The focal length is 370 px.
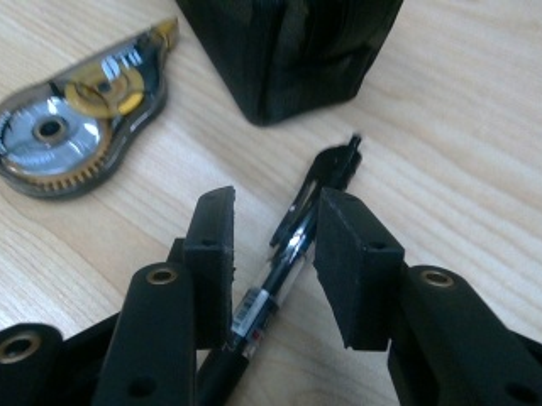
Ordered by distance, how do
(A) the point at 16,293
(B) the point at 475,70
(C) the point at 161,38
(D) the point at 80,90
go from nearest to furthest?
(A) the point at 16,293 → (D) the point at 80,90 → (C) the point at 161,38 → (B) the point at 475,70

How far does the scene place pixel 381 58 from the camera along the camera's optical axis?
18.5cm

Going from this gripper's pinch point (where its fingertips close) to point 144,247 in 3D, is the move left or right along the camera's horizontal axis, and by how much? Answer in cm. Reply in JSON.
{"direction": "left", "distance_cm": 4.4}

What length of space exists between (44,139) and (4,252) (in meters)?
0.043

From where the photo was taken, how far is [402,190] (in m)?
0.151

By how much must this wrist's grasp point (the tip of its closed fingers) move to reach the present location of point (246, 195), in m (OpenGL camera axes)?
(-0.009, 0.009, -0.029)

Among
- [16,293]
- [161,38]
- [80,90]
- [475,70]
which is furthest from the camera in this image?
[475,70]

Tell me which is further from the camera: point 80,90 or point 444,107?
point 444,107

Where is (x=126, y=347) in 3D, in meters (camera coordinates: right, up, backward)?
(-0.021, -0.021, -0.052)

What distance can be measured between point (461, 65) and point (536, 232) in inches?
3.49

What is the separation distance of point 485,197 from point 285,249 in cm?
8.6

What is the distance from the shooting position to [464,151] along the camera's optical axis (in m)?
0.163

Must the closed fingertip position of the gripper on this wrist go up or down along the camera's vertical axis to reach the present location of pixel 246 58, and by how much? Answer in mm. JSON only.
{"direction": "up", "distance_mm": 57}

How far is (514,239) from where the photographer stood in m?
0.146

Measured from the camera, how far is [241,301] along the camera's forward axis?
120mm

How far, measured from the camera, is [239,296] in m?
0.125

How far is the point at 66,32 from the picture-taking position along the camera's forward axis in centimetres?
17.2

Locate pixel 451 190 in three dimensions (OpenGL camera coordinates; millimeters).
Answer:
(72, 5, -153)

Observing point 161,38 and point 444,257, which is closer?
point 444,257

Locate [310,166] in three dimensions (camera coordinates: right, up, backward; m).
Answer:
(0.016, 0.015, -0.151)

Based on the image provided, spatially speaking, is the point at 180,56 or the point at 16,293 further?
the point at 180,56

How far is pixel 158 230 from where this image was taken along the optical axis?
13.1 centimetres

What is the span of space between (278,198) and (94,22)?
5.22 inches

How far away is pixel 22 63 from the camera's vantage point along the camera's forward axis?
0.161 m

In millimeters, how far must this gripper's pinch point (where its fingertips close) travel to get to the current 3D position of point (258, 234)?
24

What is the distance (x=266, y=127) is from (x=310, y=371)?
3.76 inches
